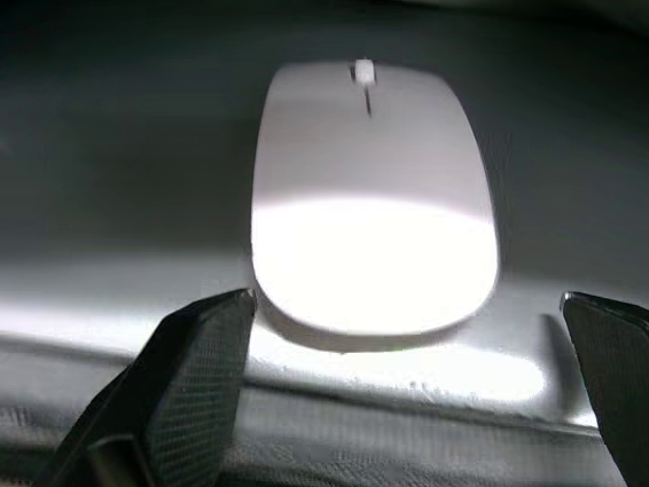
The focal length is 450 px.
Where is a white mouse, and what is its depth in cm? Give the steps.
Location: (370, 198)
Endpoints: (252, 203), (492, 203)
Apparent size = 492 − 252 = 240 px
True size ≈ 5.6 cm
Depth = focal length × true size ÷ apparent size = 450 × 5.6 ÷ 240 = 10.5 cm
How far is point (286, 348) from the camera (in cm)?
9.5
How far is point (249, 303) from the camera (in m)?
0.096
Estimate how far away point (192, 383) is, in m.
0.067
